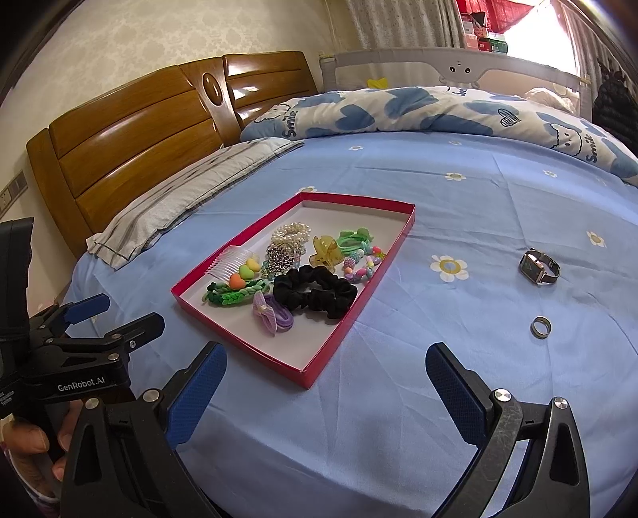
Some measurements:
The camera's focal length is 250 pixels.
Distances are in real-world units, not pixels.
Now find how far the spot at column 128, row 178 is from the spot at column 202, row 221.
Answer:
21.7 in
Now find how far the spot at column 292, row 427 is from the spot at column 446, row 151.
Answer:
28.3 in
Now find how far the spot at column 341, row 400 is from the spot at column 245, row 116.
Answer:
52.7 in
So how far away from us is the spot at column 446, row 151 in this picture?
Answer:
22.4 in
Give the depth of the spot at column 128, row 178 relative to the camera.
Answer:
25.8 in
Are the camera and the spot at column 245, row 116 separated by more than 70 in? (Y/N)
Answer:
N
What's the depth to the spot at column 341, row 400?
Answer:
6.5 in
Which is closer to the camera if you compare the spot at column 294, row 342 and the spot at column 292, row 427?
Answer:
the spot at column 292, row 427
